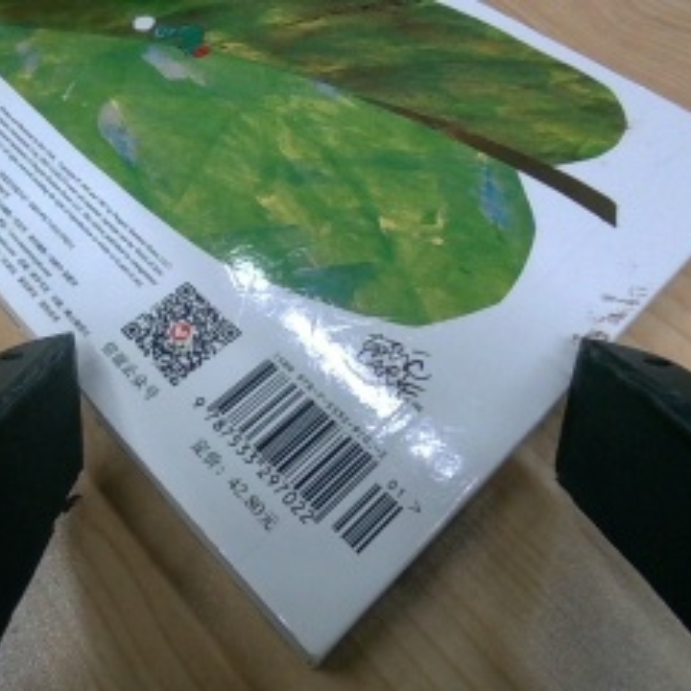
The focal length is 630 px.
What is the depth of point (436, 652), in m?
0.093
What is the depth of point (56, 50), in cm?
14.2
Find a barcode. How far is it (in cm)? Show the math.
Location: (283, 427)
Edges: (236, 386), (346, 492)
Span in the image = sqrt((346 - 236)^2 + (492 - 386)^2) = 153 px
Physical span: about 2.4 cm
Distance from the camera = focal length * physical span / span in the image = 630 * 2.4 / 153 = 9.9 cm
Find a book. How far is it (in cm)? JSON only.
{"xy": [329, 200], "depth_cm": 11.7}
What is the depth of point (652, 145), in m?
0.124
